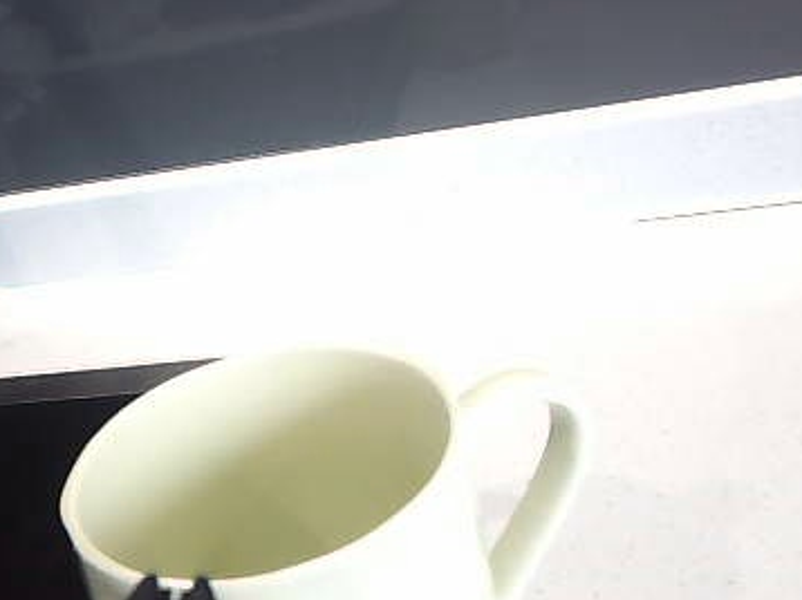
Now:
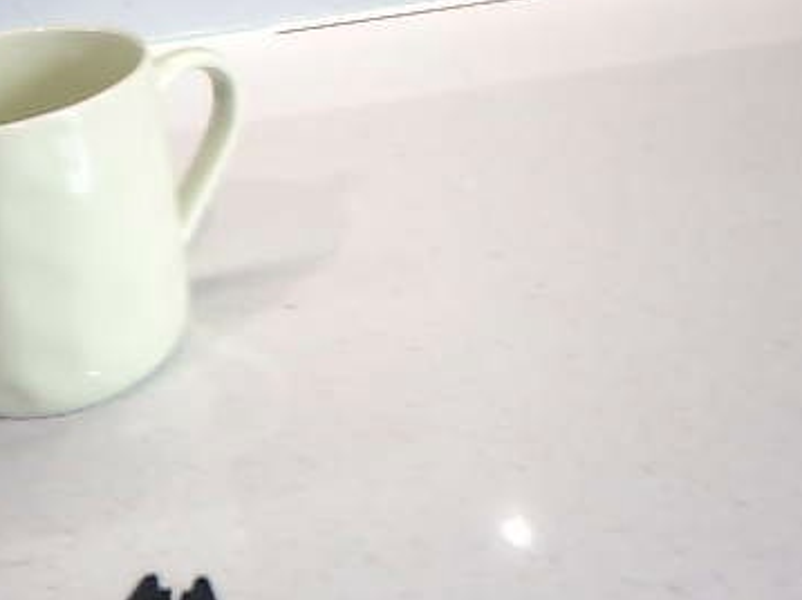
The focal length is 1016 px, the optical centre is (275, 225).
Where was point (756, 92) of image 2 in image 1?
out of view
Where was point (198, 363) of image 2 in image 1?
out of view
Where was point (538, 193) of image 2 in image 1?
out of view
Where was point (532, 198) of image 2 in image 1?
out of view
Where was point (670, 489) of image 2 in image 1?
out of view
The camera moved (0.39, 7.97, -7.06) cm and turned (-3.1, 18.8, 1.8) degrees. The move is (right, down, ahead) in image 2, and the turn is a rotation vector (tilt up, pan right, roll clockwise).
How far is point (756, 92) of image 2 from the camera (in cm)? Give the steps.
In image 1: out of view, so can't triangulate
Depth by eye ≈ 44.1 cm
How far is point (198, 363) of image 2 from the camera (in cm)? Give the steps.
In image 1: out of view, so can't triangulate
Depth by eye ≈ 30.8 cm
